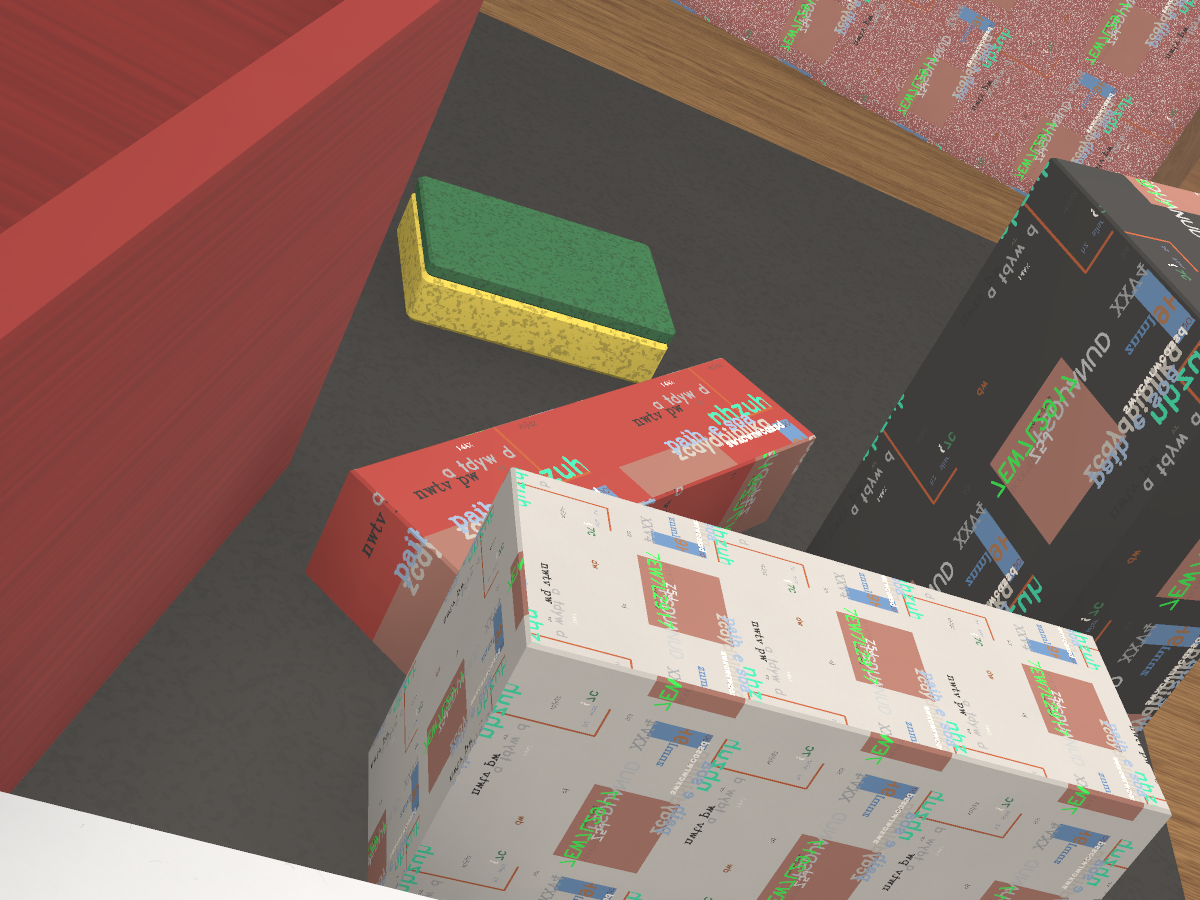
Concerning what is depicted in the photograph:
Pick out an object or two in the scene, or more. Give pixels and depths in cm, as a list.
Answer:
- sponge [532,282]: 65.7 cm

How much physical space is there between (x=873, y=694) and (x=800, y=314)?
386 mm

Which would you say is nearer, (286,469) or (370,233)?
(370,233)

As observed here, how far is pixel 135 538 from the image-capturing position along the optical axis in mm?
413

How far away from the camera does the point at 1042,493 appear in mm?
513

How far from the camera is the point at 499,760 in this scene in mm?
400

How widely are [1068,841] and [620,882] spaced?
10.3cm

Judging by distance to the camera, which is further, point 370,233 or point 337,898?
point 370,233

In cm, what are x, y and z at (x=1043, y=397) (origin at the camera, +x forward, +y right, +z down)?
(51.6, 12.1, -1.4)

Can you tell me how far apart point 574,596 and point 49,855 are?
117 millimetres

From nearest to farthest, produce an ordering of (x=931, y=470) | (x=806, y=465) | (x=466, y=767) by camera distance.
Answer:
(x=466, y=767), (x=931, y=470), (x=806, y=465)

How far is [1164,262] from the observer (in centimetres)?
49.2

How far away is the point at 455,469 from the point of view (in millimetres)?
524

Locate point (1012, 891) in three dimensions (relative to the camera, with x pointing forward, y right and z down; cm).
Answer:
(44.1, 9.6, 10.3)

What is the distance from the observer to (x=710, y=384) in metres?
0.623

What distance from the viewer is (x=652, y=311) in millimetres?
677

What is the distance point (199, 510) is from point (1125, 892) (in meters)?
0.298

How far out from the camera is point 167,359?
36.1 cm
